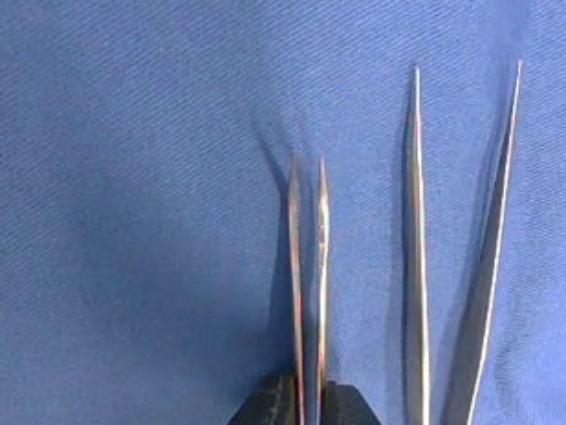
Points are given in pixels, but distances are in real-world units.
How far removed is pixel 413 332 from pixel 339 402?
0.027 meters

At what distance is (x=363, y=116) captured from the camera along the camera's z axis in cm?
12.6

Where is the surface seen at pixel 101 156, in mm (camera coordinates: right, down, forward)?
(-25, -8, 115)

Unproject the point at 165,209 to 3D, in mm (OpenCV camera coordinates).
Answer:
(-18, 0, 122)

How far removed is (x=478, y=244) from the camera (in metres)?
0.144

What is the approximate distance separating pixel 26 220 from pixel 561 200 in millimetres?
94

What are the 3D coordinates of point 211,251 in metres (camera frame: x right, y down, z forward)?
(-0.011, 0.007, 0.127)

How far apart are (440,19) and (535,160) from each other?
0.110 ft

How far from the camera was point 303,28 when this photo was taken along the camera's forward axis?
11.6 centimetres

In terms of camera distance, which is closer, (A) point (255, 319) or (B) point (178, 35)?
(B) point (178, 35)

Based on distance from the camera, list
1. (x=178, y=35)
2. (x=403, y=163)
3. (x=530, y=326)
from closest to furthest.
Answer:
(x=178, y=35) → (x=403, y=163) → (x=530, y=326)

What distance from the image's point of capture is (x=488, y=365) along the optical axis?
0.522 feet

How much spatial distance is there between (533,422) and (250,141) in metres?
0.099

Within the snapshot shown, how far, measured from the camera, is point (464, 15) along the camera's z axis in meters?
0.123

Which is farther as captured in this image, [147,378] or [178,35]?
[147,378]

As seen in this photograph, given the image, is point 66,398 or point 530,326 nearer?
point 66,398

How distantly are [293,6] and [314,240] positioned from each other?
3.8 cm

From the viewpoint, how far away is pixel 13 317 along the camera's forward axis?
121 mm

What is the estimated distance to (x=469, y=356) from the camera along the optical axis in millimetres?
155

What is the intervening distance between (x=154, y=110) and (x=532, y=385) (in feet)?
0.337

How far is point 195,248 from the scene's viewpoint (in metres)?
0.126

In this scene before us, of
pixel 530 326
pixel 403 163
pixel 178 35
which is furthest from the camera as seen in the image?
pixel 530 326

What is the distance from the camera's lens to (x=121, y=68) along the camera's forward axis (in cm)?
11.1
